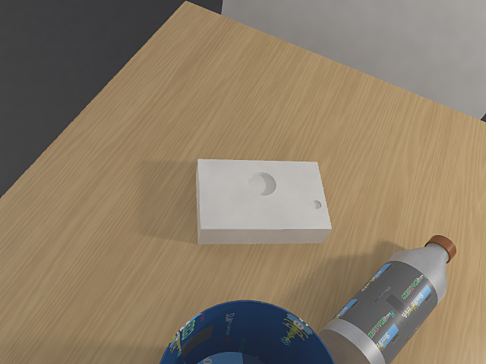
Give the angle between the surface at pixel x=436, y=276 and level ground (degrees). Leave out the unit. 20
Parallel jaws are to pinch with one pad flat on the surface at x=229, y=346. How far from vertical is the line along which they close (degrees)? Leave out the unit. 78
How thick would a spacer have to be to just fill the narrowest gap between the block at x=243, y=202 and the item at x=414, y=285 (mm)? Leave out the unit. 63
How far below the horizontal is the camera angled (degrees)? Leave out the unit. 55
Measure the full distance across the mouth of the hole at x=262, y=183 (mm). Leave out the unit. 32
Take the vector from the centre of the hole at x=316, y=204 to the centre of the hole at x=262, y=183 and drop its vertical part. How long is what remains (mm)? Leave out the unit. 64
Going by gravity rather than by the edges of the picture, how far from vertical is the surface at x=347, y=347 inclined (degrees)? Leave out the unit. 0
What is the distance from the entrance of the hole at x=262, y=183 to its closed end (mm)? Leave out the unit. 6
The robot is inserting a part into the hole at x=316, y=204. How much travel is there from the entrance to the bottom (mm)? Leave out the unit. 3
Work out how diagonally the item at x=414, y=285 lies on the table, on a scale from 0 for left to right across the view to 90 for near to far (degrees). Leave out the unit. 44
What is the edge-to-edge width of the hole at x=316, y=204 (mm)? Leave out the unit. 12
